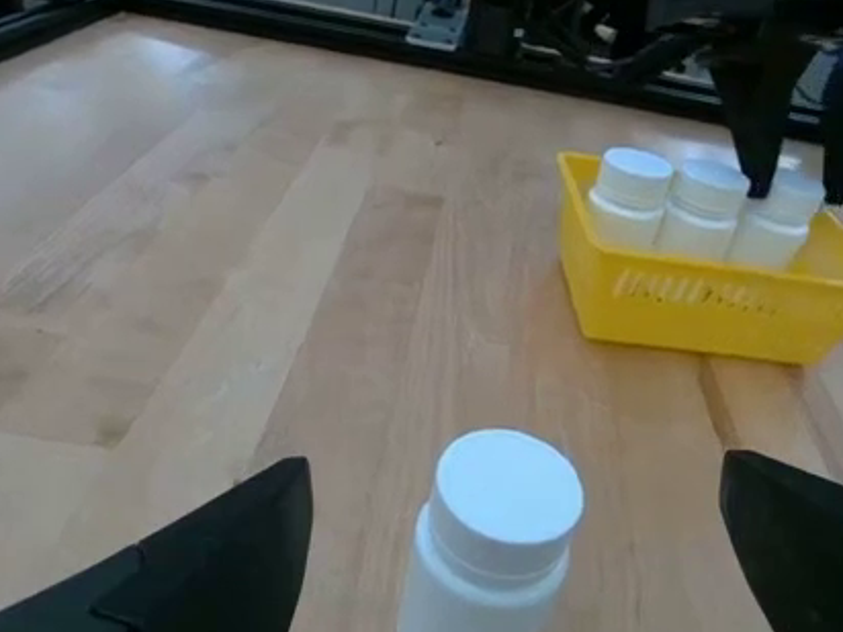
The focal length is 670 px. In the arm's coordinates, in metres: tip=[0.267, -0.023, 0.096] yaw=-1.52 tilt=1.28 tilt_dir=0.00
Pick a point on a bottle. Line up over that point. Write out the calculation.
Bottle: pixel (502, 508)
Going straight down, the gripper lands: below the picture
Gap right in the picture ~ 0.007 m
Gap up in the picture ~ 0.024 m
Picture right, in the arm's axes = (cos(yaw), sin(yaw)) = (cos(-1.52), sin(-1.52)) = (0.051, -0.999)
Picture up, in the arm's axes = (-sin(yaw), cos(yaw)) = (0.999, 0.051)
Move = gap right * picture right + gap up * picture up = 0.007 * (0.051, -0.999) + 0.024 * (0.999, 0.051) = (0.024, -0.006) m
Target = tip + move = (0.267, -0.023) + (0.024, -0.006) = (0.291, -0.029) m
Distance to move = sqrt(0.024**2 + (-0.006)**2) = 0.025 m
Already lined up (within 0.02 m)? 0.025 >= 0.02, so no
